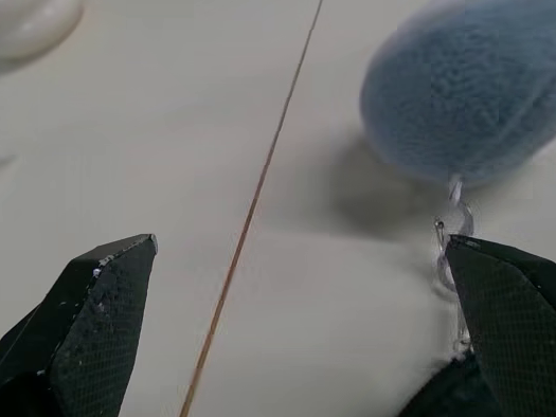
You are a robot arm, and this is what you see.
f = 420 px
Query: I want to know how far point x=138, y=271 is from the camera. (Unit: m) No need to be exact. Number only.
Result: 0.09
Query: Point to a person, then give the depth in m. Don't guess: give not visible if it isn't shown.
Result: not visible
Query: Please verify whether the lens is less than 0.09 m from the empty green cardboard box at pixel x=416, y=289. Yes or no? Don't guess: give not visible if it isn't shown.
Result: not visible
